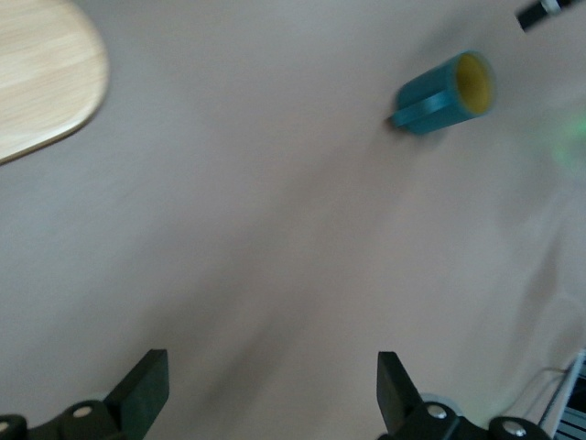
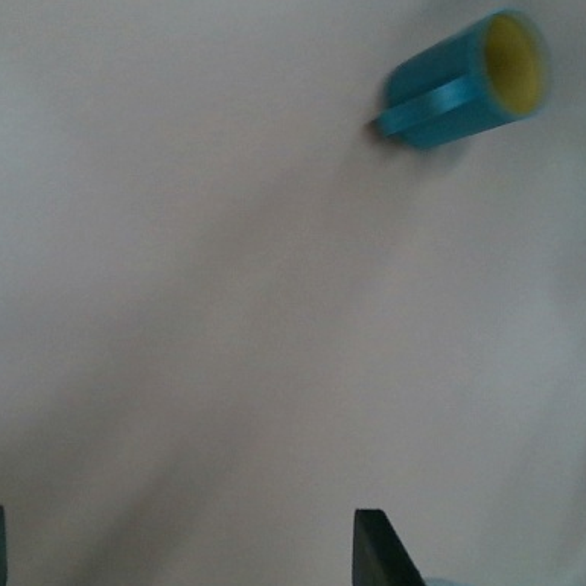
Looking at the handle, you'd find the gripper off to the left in this shot.
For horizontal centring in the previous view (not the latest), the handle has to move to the left.
